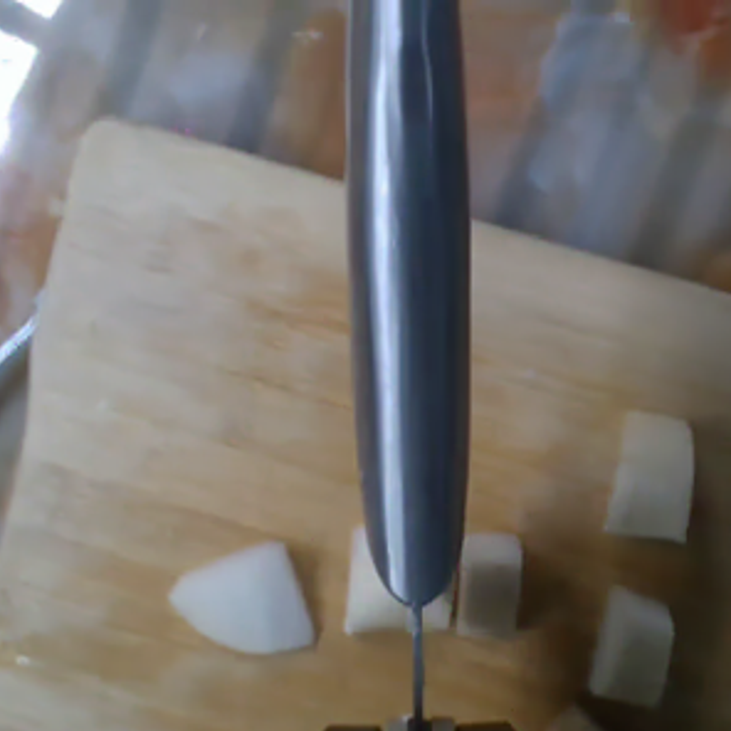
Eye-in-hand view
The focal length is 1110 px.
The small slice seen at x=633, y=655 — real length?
0.027m
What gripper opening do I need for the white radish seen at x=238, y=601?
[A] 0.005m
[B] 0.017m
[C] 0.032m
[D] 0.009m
C
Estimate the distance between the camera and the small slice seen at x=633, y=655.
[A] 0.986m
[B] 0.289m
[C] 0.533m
B
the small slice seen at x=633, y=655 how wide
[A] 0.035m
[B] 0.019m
B
